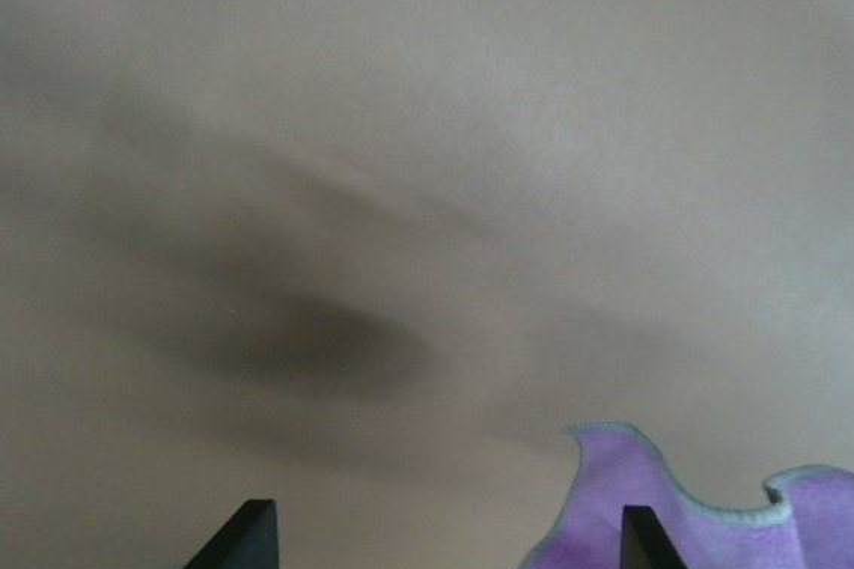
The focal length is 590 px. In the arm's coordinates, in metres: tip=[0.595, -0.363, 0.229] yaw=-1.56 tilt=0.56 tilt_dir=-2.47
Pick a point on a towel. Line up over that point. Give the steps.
Towel: pixel (841, 542)
Going straight down, the gripper lands at: (331, 246)
Offset right in the image ≈ 0.127 m
Offset up in the image ≈ -0.029 m
Image right, in the arm's axes = (cos(yaw), sin(yaw)) = (cos(-1.56), sin(-1.56)) = (0.011, -1.000)
Image up, in the arm's axes = (-sin(yaw), cos(yaw)) = (1.000, 0.011)
Move = offset right × image right + offset up × image up = 0.127 × (0.011, -1.000) + (-0.029) × (1.000, 0.011) = (-0.028, -0.127) m
New position = tip + move = (0.595, -0.363) + (-0.028, -0.127) = (0.567, -0.490) m
Distance to move = √((-0.028)² + (-0.127)²) = 0.130 m
Lined up before the move (within 0.02 m)? 0.130 ≥ 0.02, so no
